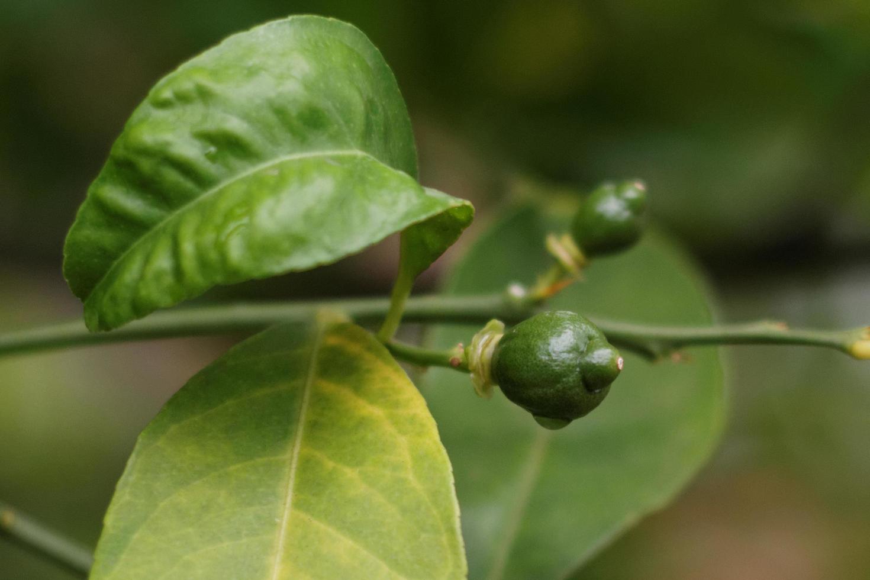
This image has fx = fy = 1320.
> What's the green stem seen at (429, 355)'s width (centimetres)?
around 0.3 cm
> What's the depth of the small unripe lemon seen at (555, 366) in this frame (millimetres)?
around 183 mm
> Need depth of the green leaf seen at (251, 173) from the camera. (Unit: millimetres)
around 187 mm
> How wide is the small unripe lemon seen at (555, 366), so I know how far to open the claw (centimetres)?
around 1.6 cm
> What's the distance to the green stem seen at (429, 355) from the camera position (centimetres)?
around 21.2 cm
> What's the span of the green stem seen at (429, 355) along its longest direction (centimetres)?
around 1.4 cm
